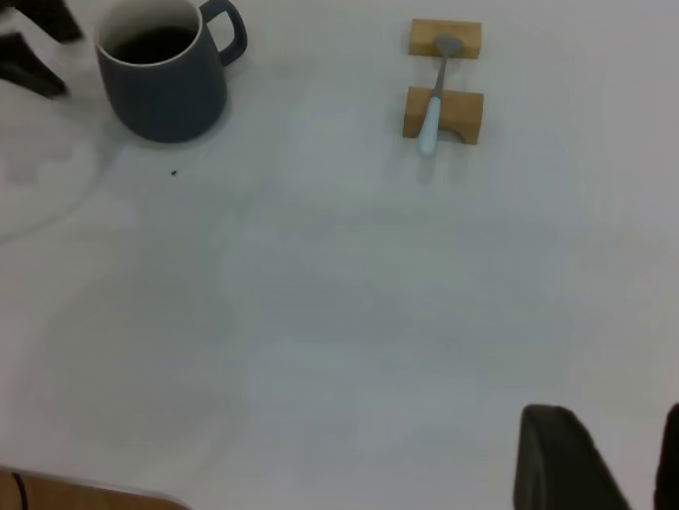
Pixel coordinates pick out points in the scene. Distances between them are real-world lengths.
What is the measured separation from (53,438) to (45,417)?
16 mm

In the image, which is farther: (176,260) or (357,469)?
(176,260)

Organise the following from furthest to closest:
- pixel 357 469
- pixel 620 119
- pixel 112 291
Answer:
pixel 620 119 → pixel 112 291 → pixel 357 469

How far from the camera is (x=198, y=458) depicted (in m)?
0.46

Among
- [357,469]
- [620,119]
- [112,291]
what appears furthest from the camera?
[620,119]

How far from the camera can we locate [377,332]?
1.667 feet

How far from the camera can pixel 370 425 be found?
1.557 feet

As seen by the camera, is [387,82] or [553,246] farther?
[387,82]

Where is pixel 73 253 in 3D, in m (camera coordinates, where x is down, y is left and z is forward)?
(-0.001, 0.200, 0.541)

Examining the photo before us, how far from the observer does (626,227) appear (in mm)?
553

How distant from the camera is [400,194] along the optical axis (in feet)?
1.86

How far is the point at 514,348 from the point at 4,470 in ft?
1.14

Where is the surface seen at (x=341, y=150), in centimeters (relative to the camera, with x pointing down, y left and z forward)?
(-8.6, -0.2, 59.0)

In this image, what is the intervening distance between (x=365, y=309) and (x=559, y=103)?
0.26 m

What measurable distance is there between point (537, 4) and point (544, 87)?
0.10 meters

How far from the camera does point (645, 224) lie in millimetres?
554

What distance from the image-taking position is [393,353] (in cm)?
50.0

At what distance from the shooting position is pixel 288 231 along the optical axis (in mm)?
550

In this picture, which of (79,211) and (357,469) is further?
(79,211)

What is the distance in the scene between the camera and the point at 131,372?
1.617 feet

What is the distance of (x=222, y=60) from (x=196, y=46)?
91mm

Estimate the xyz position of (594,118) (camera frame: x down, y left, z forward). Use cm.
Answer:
(-11.4, -21.2, 60.7)
